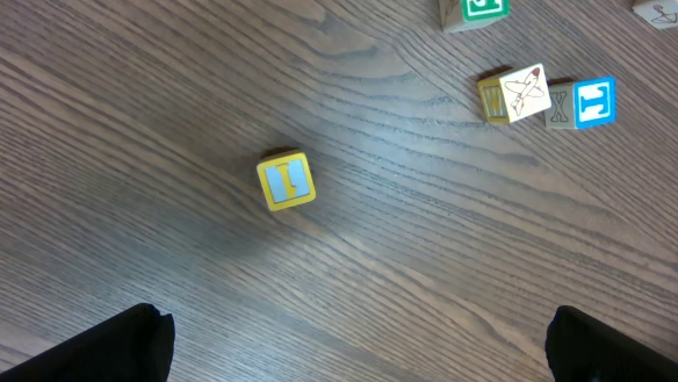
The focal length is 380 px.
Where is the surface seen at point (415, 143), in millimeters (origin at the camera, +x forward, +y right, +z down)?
(263, 53, -33)

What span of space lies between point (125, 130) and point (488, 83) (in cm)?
23.4

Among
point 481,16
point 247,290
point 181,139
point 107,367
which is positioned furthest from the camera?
point 247,290

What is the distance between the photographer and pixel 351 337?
11.20 inches

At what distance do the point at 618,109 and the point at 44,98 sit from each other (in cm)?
39.2

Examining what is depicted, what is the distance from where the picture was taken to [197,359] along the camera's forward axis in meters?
0.272

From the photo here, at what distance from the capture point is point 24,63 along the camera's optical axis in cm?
22.4

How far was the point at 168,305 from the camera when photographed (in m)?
0.262

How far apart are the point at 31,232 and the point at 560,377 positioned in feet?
0.962

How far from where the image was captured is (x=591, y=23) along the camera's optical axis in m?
0.264

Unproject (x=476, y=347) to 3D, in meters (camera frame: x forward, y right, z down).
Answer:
(0.301, 0.112, 0.127)

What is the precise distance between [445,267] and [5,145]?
0.301 metres

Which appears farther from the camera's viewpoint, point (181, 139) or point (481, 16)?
point (181, 139)

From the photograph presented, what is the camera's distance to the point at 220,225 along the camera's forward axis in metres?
0.256

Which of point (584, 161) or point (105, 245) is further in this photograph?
point (584, 161)

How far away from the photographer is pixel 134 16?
0.227 metres

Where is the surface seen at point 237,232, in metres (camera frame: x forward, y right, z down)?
(0.259, -0.069, 0.029)

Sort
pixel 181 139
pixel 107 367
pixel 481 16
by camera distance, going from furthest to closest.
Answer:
pixel 181 139, pixel 481 16, pixel 107 367

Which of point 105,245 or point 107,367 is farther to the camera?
point 105,245

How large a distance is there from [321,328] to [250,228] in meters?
0.092

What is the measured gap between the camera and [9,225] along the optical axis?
0.786 ft

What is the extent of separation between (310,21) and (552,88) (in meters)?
0.170

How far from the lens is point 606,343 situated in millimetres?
71
